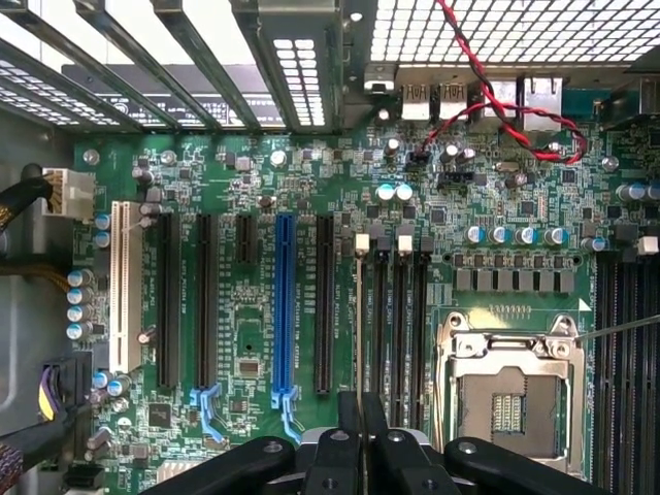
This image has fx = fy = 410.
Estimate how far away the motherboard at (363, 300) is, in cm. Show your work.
True span ~ 27.3 cm
Edge pixels: (70, 310), (596, 293)
Apparent span = sqrt((596 - 70)**2 + (310 - 293)**2) = 526 px
Depth = focal length * true span / apparent span = 410 * 27.3 / 526 = 21.3 cm
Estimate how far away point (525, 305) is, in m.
0.21
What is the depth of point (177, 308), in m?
0.21
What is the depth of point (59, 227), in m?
0.21
